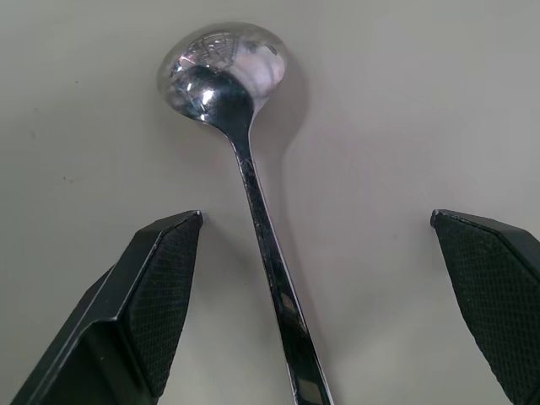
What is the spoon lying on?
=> a plain pale grey surface
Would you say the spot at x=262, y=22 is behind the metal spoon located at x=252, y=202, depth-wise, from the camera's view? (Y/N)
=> Y
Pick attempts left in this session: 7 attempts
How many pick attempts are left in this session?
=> 7 attempts
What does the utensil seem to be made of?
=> shiny metal
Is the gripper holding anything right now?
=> no, its fingers are open and empty
